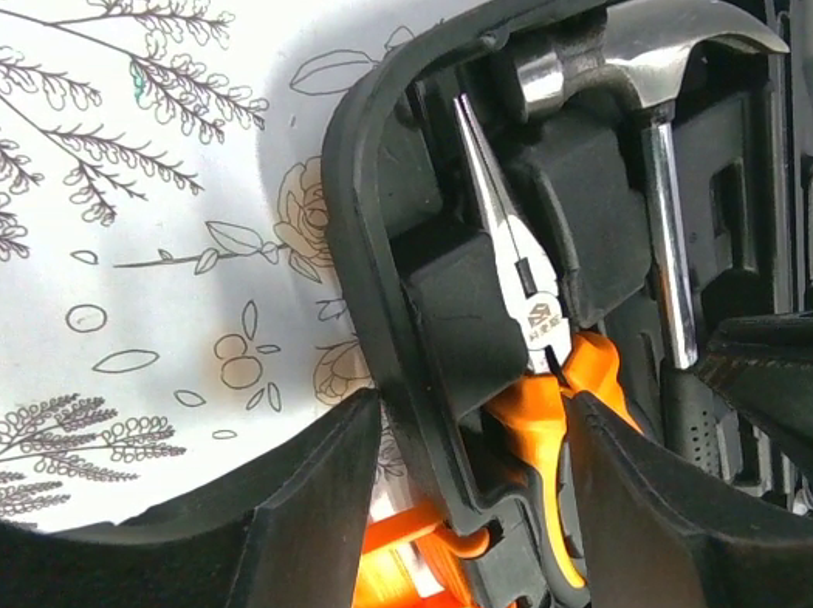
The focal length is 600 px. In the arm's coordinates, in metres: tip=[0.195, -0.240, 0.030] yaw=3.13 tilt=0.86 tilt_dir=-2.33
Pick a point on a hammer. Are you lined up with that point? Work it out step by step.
Hammer: pixel (629, 51)
Where the gripper would land if lowered vertically: (471, 401)
Offset right in the picture ≈ 0.039 m
Offset up in the picture ≈ 0.082 m
Picture right, in the arm's axes = (cos(yaw), sin(yaw)) = (cos(3.13), sin(3.13)) = (-1.000, 0.012)
Picture up, in the arm's axes = (-sin(yaw), cos(yaw)) = (-0.012, -1.000)
Move = offset right × picture right + offset up × picture up = 0.039 × (-1.000, 0.012) + 0.082 × (-0.012, -1.000) = (-0.040, -0.082) m
Target = tip + move = (0.195, -0.240) + (-0.040, -0.082) = (0.155, -0.322) m
Distance to move = √((-0.040)² + (-0.082)²) = 0.091 m
Lined up (within 0.02 m)? 0.091 ≥ 0.02, so no
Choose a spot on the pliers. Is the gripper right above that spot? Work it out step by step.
Pliers: pixel (570, 364)
Where the gripper would land if lowered vertically: (471, 401)
Offset right in the picture ≈ 0.033 m
Offset up in the picture ≈ 0.002 m
Picture right, in the arm's axes = (cos(yaw), sin(yaw)) = (cos(3.13), sin(3.13)) = (-1.000, 0.012)
Picture up, in the arm's axes = (-sin(yaw), cos(yaw)) = (-0.012, -1.000)
Move = offset right × picture right + offset up × picture up = 0.033 × (-1.000, 0.012) + 0.002 × (-0.012, -1.000) = (-0.033, -0.002) m
Target = tip + move = (0.195, -0.240) + (-0.033, -0.002) = (0.162, -0.242) m
Distance to move = √((-0.033)² + (-0.002)²) = 0.033 m
Lined up (within 0.02 m)? 0.033 ≥ 0.02, so no
